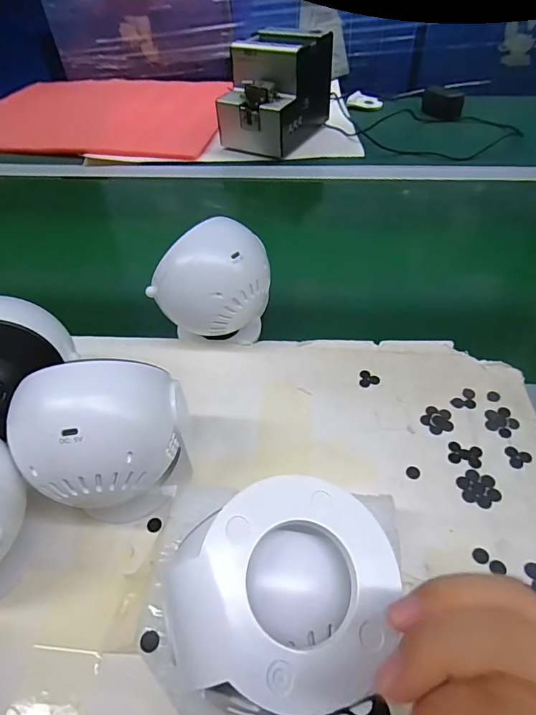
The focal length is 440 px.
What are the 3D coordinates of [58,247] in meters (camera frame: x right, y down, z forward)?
(-0.595, -0.312, 1.237)

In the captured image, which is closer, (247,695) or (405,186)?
(247,695)

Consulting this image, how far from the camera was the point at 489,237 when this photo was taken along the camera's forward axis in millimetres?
1171

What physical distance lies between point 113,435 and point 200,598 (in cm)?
11.3

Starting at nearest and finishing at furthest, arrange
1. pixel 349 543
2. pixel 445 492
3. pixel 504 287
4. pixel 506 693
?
pixel 506 693, pixel 349 543, pixel 445 492, pixel 504 287

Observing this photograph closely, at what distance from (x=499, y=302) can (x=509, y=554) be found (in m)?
1.045

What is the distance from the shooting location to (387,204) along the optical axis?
47.37 inches

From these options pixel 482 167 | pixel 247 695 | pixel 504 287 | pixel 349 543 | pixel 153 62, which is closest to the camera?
pixel 247 695

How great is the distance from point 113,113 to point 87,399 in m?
0.888

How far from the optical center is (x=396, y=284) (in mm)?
1272

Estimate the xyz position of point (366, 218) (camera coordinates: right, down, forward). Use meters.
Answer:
(0.273, -0.385, 1.217)

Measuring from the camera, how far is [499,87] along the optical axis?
3.320ft

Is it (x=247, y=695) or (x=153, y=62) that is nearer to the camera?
(x=247, y=695)

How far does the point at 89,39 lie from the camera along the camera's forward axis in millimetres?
987

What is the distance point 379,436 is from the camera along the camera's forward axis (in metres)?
0.364

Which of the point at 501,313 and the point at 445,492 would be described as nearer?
the point at 445,492

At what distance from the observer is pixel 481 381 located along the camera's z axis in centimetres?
39.7

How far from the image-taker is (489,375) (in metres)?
0.401

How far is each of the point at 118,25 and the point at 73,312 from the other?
0.756 m

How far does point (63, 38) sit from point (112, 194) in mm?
362

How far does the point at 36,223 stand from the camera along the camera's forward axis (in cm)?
117.5

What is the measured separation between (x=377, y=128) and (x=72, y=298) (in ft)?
3.251

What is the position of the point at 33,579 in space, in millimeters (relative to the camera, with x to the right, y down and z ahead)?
(-161, 152, 300)
